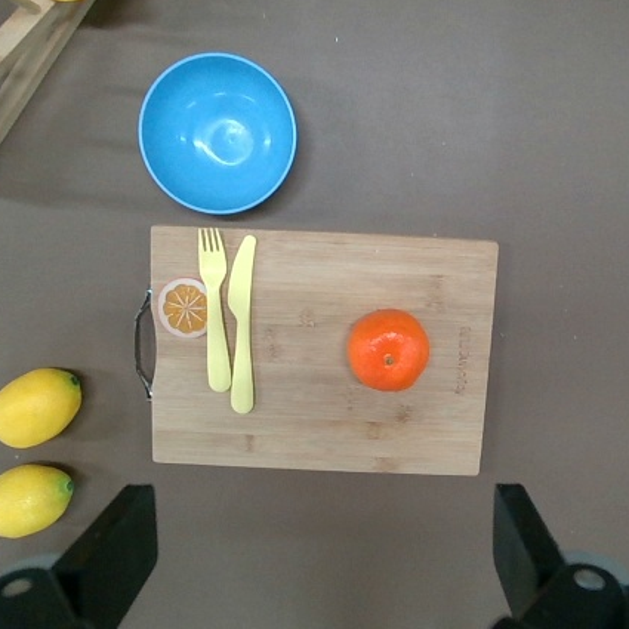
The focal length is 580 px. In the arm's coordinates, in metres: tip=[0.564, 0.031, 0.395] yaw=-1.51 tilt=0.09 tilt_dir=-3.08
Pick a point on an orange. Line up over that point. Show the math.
Orange: pixel (389, 347)
Spot straight below the gripper: (352, 274)
Gap right in the image ≈ 0.033 m
Gap up in the image ≈ -0.054 m
Image right, in the arm's axes = (cos(yaw), sin(yaw)) = (cos(-1.51), sin(-1.51)) = (0.061, -0.998)
Image up, in the arm's axes = (-sin(yaw), cos(yaw)) = (0.998, 0.061)
Move = gap right × image right + gap up × image up = 0.033 × (0.061, -0.998) + (-0.054) × (0.998, 0.061) = (-0.052, -0.036) m
New position = tip + move = (0.564, 0.031) + (-0.052, -0.036) = (0.512, -0.005) m
Length of the move = √((-0.052)² + (-0.036)²) = 0.063 m
Lined up already (within 0.02 m)? 0.063 ≥ 0.02, so no
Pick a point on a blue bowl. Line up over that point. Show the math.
Blue bowl: pixel (218, 122)
Spot straight below the gripper: (352, 274)
Gap right in the image ≈ -0.119 m
Gap up in the image ≈ 0.142 m
Image right, in the arm's axes = (cos(yaw), sin(yaw)) = (cos(-1.51), sin(-1.51)) = (0.061, -0.998)
Image up, in the arm's axes = (-sin(yaw), cos(yaw)) = (0.998, 0.061)
Move = gap right × image right + gap up × image up = -0.119 × (0.061, -0.998) + 0.142 × (0.998, 0.061) = (0.134, 0.127) m
New position = tip + move = (0.564, 0.031) + (0.134, 0.127) = (0.698, 0.158) m
Length of the move = √(0.134² + 0.127²) = 0.185 m
Lined up already (within 0.02 m)? 0.185 ≥ 0.02, so no
